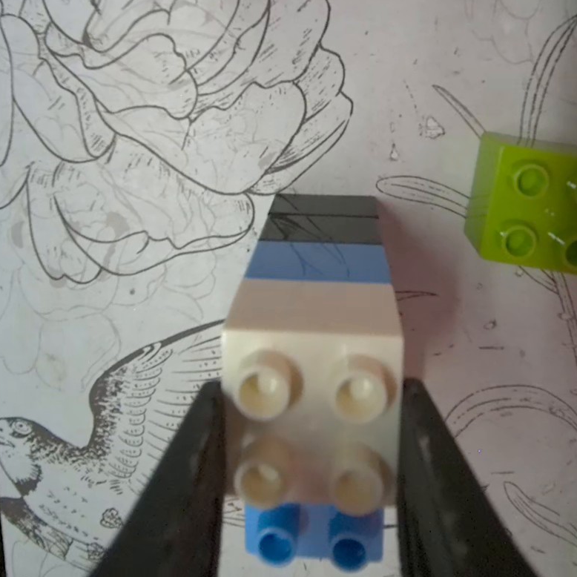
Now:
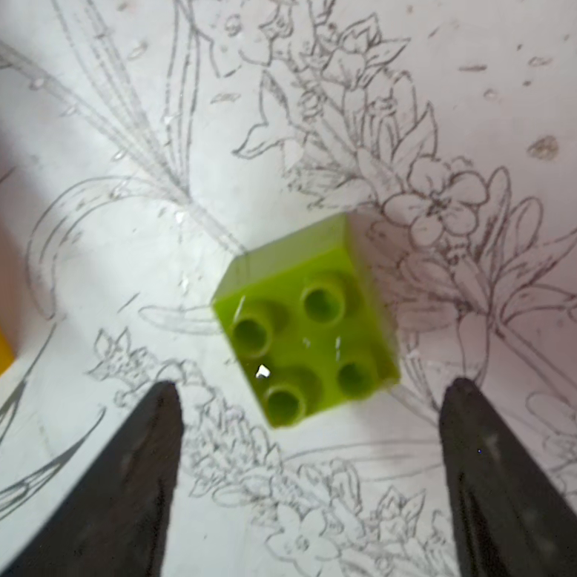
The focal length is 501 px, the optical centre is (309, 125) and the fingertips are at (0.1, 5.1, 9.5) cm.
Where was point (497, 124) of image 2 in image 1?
out of view
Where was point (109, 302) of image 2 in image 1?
[491, 464]
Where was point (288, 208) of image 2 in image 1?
out of view
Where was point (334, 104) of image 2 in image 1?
out of view
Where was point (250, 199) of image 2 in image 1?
out of view
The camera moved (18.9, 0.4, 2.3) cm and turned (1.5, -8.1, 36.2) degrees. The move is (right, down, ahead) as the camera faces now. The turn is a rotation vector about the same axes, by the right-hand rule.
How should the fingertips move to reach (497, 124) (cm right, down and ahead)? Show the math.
Same point in image 1: out of view, so can't triangulate
Depth by eye ≈ 11.5 cm
Right of the camera = (x − centre x) × depth / focal length = (497 − 309) × 11.5 / 501 = 4.3 cm
Down from the camera = (y − centre y) × depth / focal length = (124 − 125) × 11.5 / 501 = 0.0 cm
Offset = (right, down, depth) − fingertips = (4.3, 0.0, 11.5) − (0.1, 5.1, 9.5) = (4.2, -5.1, 2.0) cm
Between the fingers? no
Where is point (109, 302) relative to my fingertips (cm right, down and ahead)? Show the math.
Same point in image 1: (491, 464)
Lens distortion: small
Corrected for the turn = (491, 464) rotated by (-1.5, 8.1, -36.2) degrees = (769, 299)
Disparity in x = 769 − 109 = 660 px
Pixels from centre = 769 − 309 = 460 px
Depth = (focal length × move right − pixels from centre × move ahead) / disparity = (501 × 18.9 − 460 × 2.3) / 660 = (9468.9 − 1058) / 660 = 8410.9 / 660 = 12.7 cm
Right of the camera ≈ -5.1 cm
Down from the camera ≈ 4.2 cm
Offset = (right, down, depth) − fingertips = (-5.1, 4.2, 12.7) − (0.1, 5.1, 9.5) = (-5.2, -0.9, 3.2) cm
Between the fingers? no
